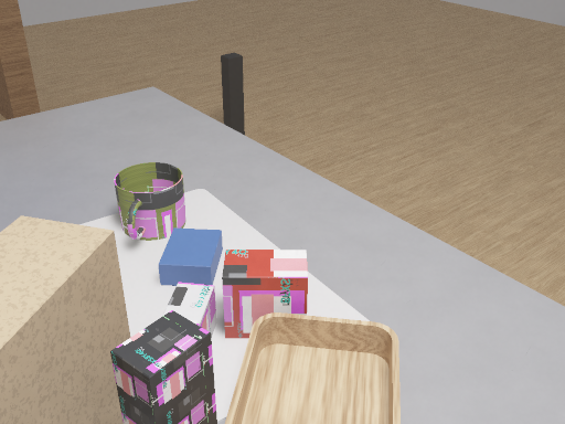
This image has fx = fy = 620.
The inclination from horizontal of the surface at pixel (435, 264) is 0 degrees.
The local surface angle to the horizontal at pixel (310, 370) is 0 degrees.
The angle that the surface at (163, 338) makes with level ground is 0 degrees.
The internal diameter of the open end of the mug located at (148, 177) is 0.09 m.
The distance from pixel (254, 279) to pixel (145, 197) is 0.24 m.
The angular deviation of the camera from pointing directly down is 60 degrees.
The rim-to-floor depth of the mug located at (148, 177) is 0.07 m.
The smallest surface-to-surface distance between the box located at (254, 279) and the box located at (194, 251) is 0.05 m.
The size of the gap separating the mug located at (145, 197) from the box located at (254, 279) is 0.17 m.
